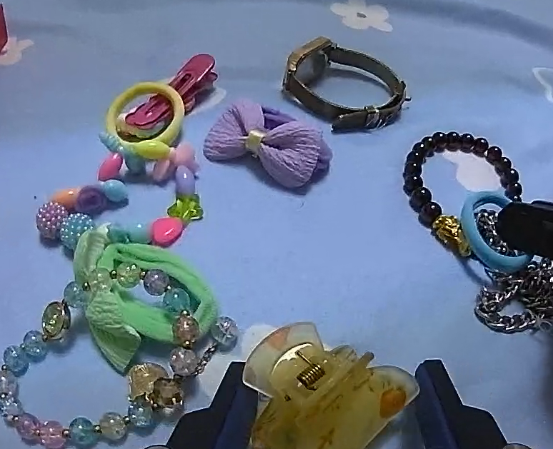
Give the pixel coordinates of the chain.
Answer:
[529, 298]

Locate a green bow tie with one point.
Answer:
(129,287)

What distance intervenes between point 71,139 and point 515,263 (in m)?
0.16

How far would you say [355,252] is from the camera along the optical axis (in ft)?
0.44

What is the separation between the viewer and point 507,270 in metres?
0.13

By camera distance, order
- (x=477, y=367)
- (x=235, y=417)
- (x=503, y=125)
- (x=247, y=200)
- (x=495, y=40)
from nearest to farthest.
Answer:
(x=235, y=417)
(x=477, y=367)
(x=247, y=200)
(x=503, y=125)
(x=495, y=40)

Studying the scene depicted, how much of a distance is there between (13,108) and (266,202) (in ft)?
0.40

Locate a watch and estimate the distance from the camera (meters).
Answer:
(344, 87), 0.183 meters

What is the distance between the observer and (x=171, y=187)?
0.477 ft

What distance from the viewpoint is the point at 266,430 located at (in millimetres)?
100

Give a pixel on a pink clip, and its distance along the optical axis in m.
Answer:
(158, 108), 0.161 m

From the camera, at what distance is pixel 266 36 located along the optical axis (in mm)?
204

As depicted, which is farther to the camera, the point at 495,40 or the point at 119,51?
the point at 495,40

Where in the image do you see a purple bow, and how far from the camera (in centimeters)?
(268, 144), 15.0 centimeters

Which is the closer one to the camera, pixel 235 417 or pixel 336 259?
pixel 235 417

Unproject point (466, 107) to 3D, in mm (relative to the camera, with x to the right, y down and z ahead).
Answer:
(84, -55, 183)

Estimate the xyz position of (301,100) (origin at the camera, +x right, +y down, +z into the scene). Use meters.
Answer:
(0.009, -0.049, 0.172)

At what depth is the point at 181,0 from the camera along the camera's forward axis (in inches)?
8.89

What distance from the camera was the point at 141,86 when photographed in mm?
166

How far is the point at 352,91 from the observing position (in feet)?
0.60

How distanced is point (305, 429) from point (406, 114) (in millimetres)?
132

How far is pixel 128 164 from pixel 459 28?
21.0 cm
